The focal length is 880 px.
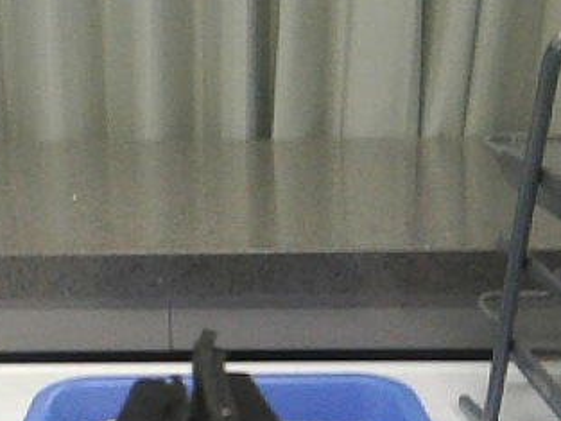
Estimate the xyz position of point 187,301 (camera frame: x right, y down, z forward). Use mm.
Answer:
(-77, 76, 724)

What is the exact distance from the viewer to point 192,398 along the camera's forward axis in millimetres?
121

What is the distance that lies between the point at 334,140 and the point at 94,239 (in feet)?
1.843

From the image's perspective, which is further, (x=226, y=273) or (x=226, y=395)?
(x=226, y=273)

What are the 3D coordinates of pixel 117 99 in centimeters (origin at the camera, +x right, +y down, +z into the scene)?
(-23.0, -15.7, 122.7)

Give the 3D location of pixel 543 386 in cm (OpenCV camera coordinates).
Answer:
(15.3, 10.3, 53.5)

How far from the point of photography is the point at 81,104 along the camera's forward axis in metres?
1.218

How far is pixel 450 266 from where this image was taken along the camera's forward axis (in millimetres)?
727

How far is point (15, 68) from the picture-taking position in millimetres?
1213

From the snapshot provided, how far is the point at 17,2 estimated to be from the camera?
3.883 feet

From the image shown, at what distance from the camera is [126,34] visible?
1192 mm

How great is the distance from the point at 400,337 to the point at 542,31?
0.639m

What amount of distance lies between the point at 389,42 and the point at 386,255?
54.8cm

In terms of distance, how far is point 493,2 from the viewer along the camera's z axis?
47.29 inches

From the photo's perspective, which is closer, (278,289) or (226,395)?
(226,395)

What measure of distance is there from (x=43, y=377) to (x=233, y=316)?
0.163 meters

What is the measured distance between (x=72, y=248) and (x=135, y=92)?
526 millimetres

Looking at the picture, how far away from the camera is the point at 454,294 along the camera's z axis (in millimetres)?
736

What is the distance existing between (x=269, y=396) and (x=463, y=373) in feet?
0.597

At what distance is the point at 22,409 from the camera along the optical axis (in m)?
0.636

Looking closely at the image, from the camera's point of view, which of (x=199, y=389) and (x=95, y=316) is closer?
(x=199, y=389)
